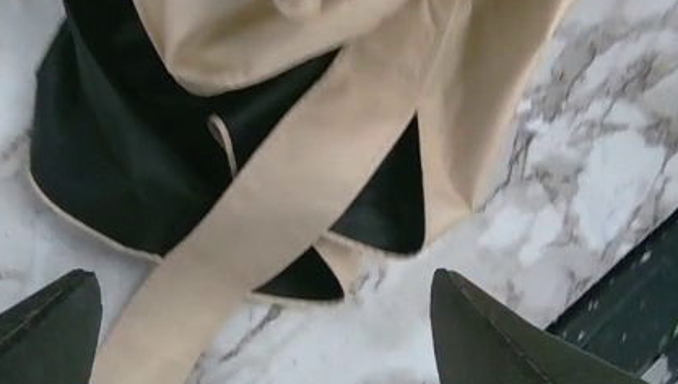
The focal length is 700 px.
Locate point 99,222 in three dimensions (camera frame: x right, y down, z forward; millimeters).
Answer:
(-67, 8, 192)

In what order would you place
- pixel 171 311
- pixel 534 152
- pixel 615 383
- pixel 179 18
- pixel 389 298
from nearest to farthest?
pixel 615 383 → pixel 179 18 → pixel 171 311 → pixel 389 298 → pixel 534 152

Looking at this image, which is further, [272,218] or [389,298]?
[389,298]

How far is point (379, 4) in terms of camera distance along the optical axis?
18.3cm

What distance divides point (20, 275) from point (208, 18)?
0.321 ft

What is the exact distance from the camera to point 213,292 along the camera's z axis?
8.64 inches

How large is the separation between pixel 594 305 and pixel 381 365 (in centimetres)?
10.5

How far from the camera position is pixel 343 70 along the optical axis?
0.21 metres

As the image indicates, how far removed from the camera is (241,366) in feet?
0.77

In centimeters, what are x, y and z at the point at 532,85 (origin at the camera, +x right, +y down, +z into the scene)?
(7.6, -4.2, 28.3)

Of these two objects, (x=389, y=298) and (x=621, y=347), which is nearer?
(x=389, y=298)

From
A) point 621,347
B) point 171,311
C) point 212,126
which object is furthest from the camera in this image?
point 621,347

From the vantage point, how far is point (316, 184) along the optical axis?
0.20 metres

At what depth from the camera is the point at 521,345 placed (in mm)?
101

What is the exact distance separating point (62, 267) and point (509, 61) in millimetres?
146

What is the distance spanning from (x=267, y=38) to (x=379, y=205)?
0.06 meters

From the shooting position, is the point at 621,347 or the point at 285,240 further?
the point at 621,347

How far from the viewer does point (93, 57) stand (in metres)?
0.17

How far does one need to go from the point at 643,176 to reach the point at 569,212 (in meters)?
0.04

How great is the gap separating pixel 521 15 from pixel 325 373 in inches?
5.34

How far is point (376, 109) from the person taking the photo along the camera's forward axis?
207mm

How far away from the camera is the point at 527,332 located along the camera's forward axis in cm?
10.8

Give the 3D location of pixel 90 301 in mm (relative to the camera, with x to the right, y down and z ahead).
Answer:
(-49, 22, 137)
